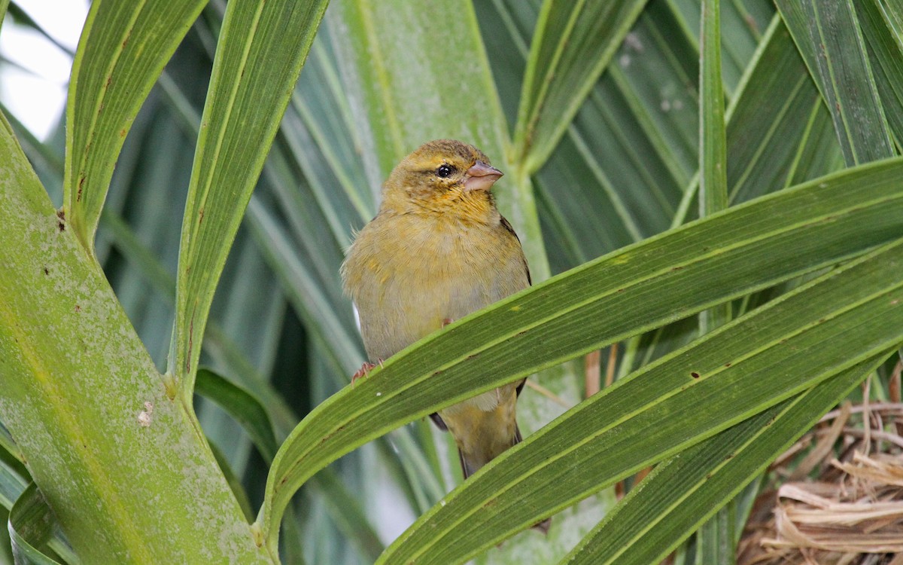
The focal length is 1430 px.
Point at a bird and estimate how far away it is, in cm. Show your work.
Location: (438, 277)
Endpoints: (421, 148), (465, 478)
Size in pixels = √((465 - 421)² + (478 - 148)²) = 333 px
Actual size ≈ 9.8 cm
Distance = focal length × actual size / size in pixels = 1430 × 9.8 / 333 = 42.1 cm
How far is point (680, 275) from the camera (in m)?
0.29
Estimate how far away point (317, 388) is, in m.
0.43
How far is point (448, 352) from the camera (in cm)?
28.9
